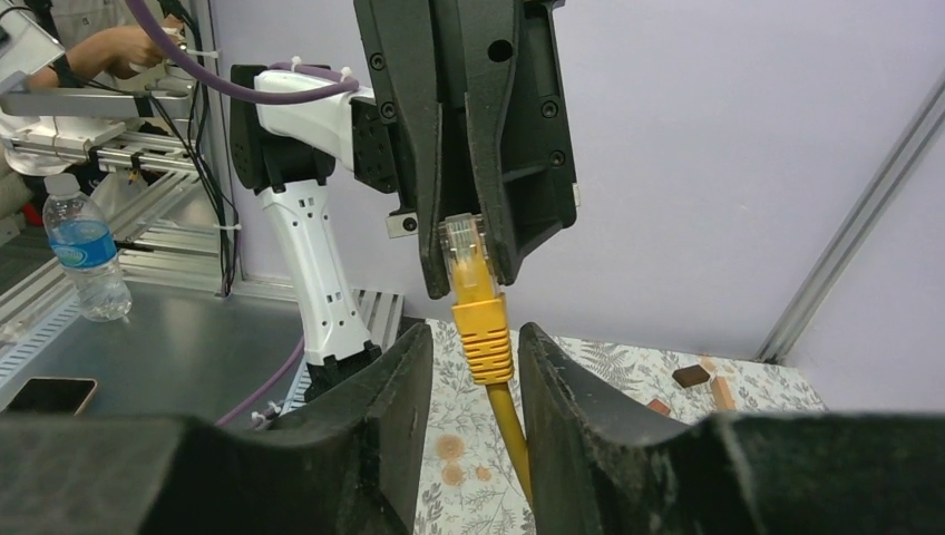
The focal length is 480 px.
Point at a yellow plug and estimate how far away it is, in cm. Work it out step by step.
Pixel: (480, 314)
Edge pixels: (469, 363), (512, 356)
Apparent span = √((512 - 469)² + (363 - 356)²) = 44 px
Actual span ≈ 1.1 cm
Distance from the camera = focal length × actual span / apparent span = 480 × 1.1 / 44 = 12.0 cm
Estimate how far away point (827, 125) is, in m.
0.71
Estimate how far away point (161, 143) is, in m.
1.20
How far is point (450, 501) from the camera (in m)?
0.57
